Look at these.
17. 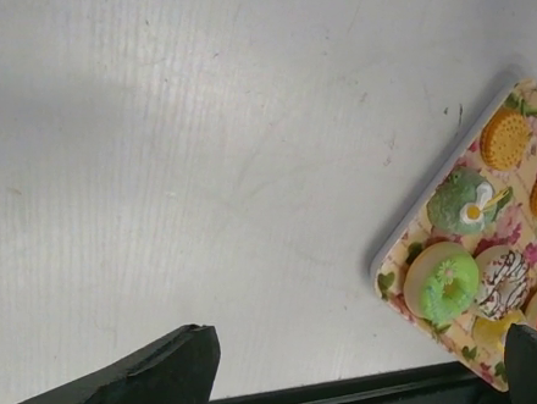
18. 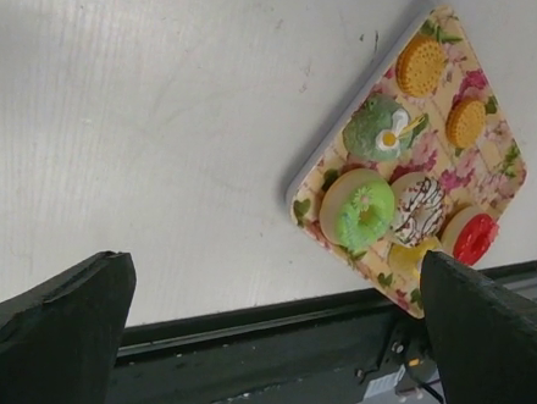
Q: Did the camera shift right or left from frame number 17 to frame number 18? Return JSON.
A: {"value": "right"}
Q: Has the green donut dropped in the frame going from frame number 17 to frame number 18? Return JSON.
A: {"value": "no"}
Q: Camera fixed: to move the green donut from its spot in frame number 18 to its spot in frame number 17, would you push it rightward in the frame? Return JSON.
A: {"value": "yes"}
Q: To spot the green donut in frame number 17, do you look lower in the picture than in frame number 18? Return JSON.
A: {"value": "yes"}
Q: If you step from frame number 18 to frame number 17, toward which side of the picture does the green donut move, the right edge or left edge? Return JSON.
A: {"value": "right edge"}
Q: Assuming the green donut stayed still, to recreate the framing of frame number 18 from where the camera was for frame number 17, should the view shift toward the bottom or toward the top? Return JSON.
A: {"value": "toward the bottom"}
